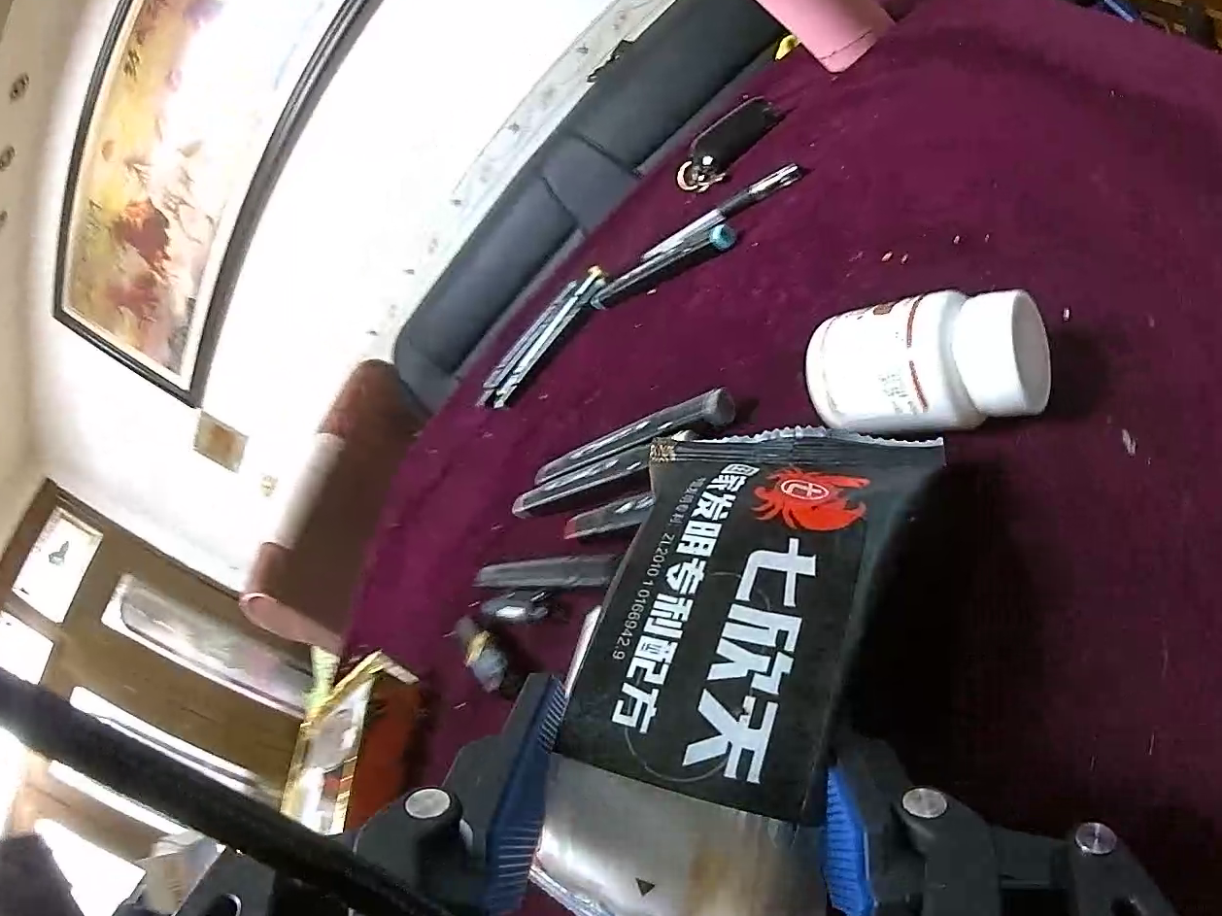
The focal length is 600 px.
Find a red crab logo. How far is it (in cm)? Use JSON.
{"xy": [811, 502], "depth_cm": 12.0}
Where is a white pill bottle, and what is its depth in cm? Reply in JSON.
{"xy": [946, 357], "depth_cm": 12.7}
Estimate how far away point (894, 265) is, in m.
0.200
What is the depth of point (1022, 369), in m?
0.118
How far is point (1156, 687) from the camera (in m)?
0.085
